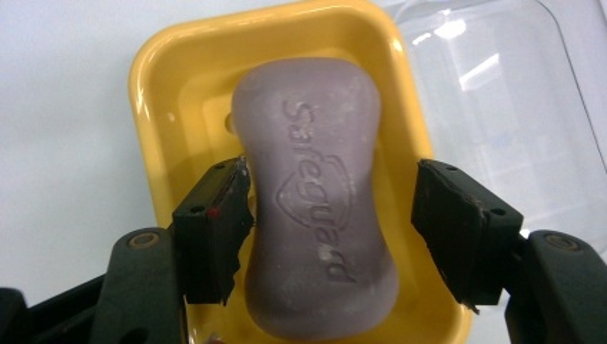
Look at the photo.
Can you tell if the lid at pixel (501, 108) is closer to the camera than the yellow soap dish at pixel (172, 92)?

no

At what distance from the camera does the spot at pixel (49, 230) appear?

It's 13.4 centimetres away.

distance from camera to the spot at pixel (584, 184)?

Roughly 14.8 centimetres.

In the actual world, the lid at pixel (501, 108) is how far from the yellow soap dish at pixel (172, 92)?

Around 14.9 centimetres.

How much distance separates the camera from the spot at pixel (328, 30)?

11.8 centimetres or so.

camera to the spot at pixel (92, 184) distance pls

The camera is 13.6 centimetres from the spot at pixel (92, 184).

